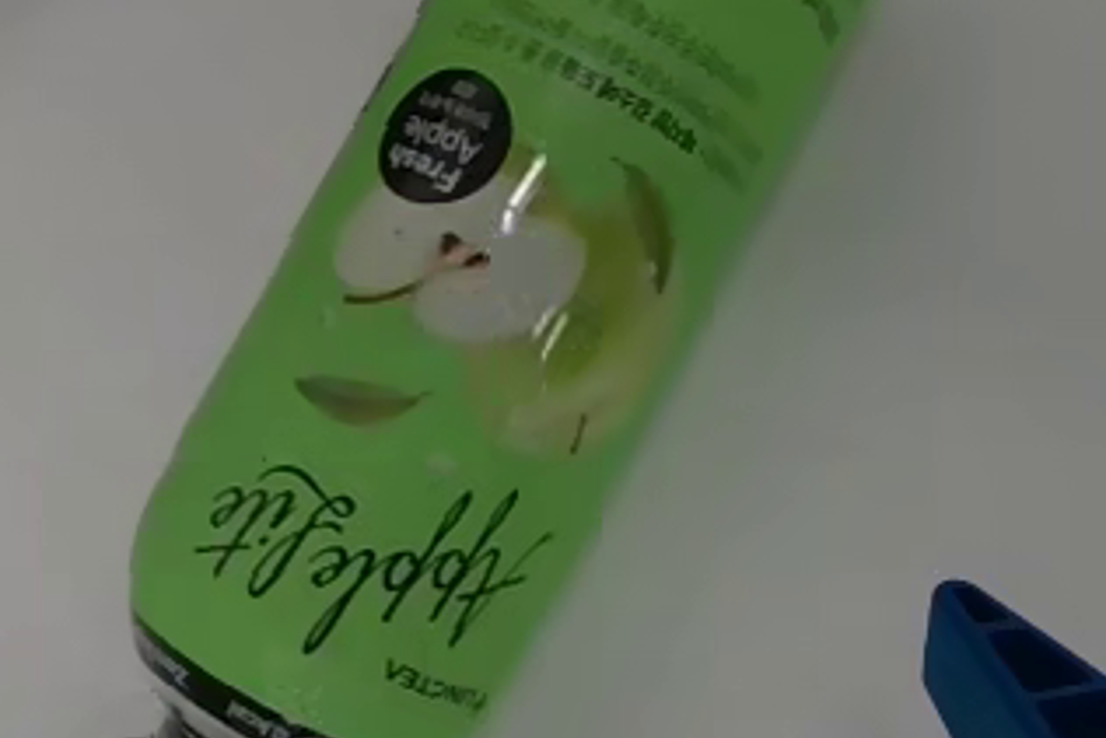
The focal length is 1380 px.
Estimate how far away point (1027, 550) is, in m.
0.20
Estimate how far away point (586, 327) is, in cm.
19.6
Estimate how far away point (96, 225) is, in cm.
31.0
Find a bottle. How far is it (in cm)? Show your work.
Position in the image: (488, 295)
Opposite edges: (290, 256), (636, 447)
Span in the image = √((636 − 290)² + (447 − 256)²) = 395 px
Physical span ≈ 6.0 cm
Depth = focal length × physical span ÷ span in the image = 1380 × 6.0 ÷ 395 = 21.0 cm
